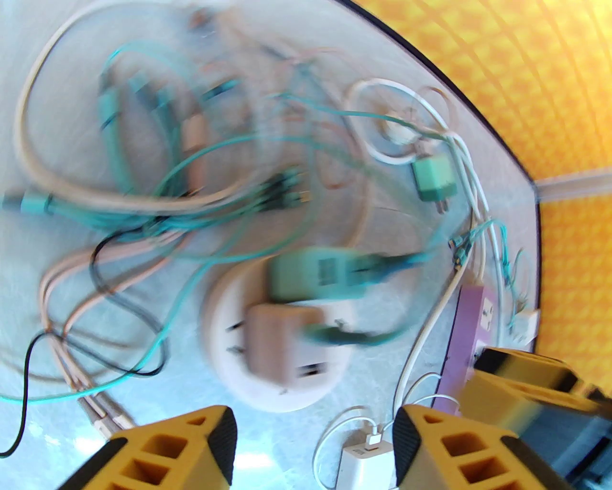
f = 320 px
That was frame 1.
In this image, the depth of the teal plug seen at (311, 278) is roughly 5.9 inches.
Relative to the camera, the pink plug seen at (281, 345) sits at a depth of 5.6 inches.
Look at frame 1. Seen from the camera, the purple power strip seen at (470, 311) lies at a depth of 12.7 inches.
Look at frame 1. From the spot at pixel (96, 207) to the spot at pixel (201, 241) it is 2.8 inches.
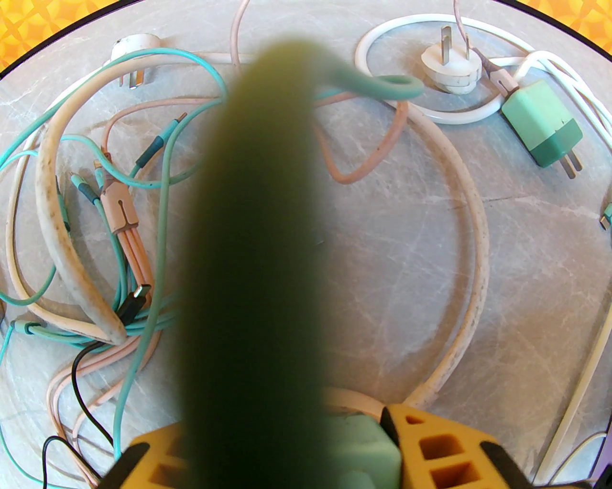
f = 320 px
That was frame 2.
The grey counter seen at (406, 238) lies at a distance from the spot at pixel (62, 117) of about 5.9 inches.
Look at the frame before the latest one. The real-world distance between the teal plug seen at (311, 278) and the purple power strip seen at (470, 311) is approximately 10.1 inches.
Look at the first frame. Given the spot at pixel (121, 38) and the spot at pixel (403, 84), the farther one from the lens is the spot at pixel (403, 84).
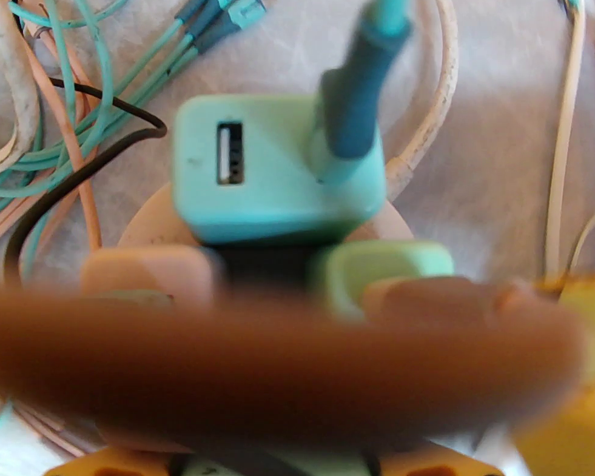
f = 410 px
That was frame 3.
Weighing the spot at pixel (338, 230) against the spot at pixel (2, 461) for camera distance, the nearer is the spot at pixel (338, 230).
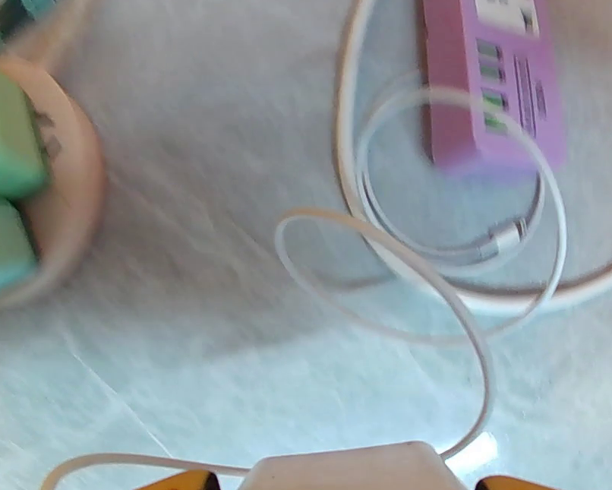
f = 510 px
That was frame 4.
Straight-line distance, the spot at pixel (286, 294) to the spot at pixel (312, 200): 1.6 inches.
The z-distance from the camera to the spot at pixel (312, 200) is 8.2 inches.
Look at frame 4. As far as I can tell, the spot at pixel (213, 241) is 8.0 inches from the camera.
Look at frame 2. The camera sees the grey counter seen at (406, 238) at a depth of 5.7 inches.
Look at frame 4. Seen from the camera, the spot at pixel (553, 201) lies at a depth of 8.7 inches.
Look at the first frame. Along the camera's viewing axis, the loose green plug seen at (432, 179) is 11.5 inches out.
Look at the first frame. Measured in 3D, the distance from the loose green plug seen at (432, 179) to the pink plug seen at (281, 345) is 9.2 inches.
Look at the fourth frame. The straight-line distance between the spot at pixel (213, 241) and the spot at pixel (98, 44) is 4.2 inches.
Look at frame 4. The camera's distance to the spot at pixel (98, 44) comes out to 8.0 inches.
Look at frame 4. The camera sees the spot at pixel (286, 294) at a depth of 8.1 inches.
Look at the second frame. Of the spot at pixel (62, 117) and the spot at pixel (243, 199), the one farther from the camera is the spot at pixel (243, 199).
